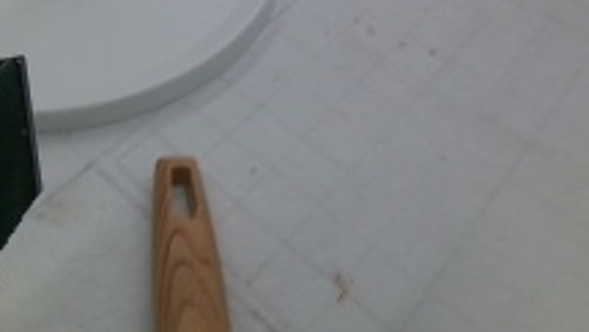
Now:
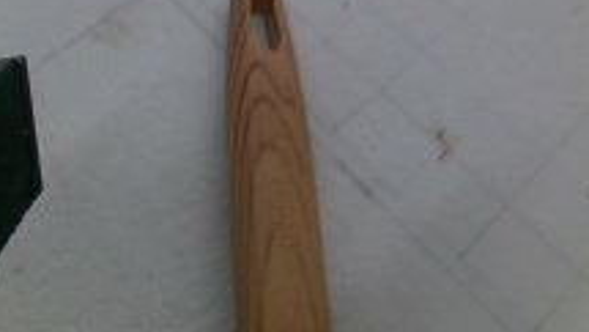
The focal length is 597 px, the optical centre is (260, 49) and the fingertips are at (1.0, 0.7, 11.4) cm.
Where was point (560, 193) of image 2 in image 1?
[439, 320]
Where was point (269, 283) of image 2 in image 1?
out of view
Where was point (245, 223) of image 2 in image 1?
out of view
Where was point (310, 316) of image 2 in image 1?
out of view
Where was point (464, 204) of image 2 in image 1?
out of view
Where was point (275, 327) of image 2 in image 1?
out of view
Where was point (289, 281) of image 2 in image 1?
out of view
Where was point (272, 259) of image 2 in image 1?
out of view
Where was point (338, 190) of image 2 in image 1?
out of view
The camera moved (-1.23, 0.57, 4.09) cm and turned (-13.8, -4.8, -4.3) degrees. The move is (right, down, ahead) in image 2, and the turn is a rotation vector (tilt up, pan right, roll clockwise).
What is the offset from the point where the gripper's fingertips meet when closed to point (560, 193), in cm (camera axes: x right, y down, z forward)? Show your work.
In image 1: (439, 320)
Lens distortion: small
Corrected for the turn = (439, 320) rotated by (13.8, 4.8, 4.3) degrees = (464, 179)
Disparity in x = 464 - 560 = -96 px
Pixels from centre = 464 - 260 = 204 px
Depth = (focal length × move right - pixels from centre × move ahead) / disparity = (597 × (-1.23) - 204 × 4.09) / (-96) = (-734.31 - 834.36) / (-96) = -1568.67 / (-96) = 16.3 cm
Right of the camera = (x - centre x) × depth / focal length = (560 - 260) × 16.3 / 597 = 8.2 cm
Down from the camera = (y - centre y) × depth / focal length = (193 - 49) × 16.3 / 597 = 3.9 cm
Offset = (right, down, depth) - fingertips = (8.2, 3.9, 16.3) - (1.0, 0.7, 11.4) = (7.2, 3.2, 4.9) cm
Between the fingers? no
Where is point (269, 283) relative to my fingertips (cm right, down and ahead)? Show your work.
In image 1: out of view, so can't triangulate
Depth by eye ≈ 13.5 cm
Right of the camera = (x - centre x) × depth / focal length = (269 - 260) × 13.5 / 597 = 0.2 cm
Down from the camera = (y - centre y) × depth / focal length = (283 - 49) × 13.5 / 597 = 5.3 cm
Offset = (right, down, depth) - fingertips = (0.2, 5.3, 13.5) - (1.0, 0.7, 11.4) = (-0.8, 4.6, 2.1) cm
Between the fingers? no
